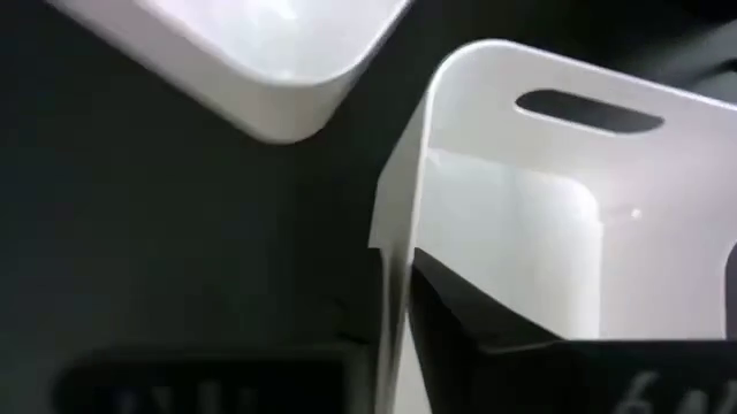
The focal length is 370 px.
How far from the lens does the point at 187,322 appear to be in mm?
168

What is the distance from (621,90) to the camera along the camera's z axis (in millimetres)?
129

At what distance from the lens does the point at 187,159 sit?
0.18 metres

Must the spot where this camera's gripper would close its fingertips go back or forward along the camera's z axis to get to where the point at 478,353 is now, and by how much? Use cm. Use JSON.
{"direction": "back", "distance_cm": 5.1}

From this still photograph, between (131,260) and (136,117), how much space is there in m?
0.07

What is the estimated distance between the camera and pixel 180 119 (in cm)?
18.1

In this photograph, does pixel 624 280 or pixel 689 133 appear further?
pixel 624 280

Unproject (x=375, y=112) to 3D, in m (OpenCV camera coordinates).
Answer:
(0.006, -0.051, 0.203)

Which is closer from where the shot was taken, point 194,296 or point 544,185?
point 194,296

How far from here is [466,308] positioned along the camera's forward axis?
70mm

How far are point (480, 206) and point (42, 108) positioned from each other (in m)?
0.21

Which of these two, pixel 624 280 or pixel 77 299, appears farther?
pixel 624 280

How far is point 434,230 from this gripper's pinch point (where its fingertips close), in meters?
0.08

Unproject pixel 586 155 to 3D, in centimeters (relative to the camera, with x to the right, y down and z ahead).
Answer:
(10.8, -2.5, 18.1)

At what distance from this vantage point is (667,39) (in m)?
0.26

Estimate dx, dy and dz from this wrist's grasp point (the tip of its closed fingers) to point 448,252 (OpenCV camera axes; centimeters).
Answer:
(3.1, 0.4, 7.7)

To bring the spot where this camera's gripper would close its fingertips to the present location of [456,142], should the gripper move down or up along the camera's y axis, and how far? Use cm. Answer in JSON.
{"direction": "up", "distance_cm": 5.0}

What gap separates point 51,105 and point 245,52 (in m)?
0.09

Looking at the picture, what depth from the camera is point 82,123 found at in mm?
172

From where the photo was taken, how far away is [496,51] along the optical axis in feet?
0.38

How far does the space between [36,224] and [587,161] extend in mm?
255

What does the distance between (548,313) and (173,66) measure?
0.22 m

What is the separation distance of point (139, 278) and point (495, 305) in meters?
0.16

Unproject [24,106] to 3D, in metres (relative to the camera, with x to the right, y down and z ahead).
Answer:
(-0.152, -0.045, 0.168)

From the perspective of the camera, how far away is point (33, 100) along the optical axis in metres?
0.17
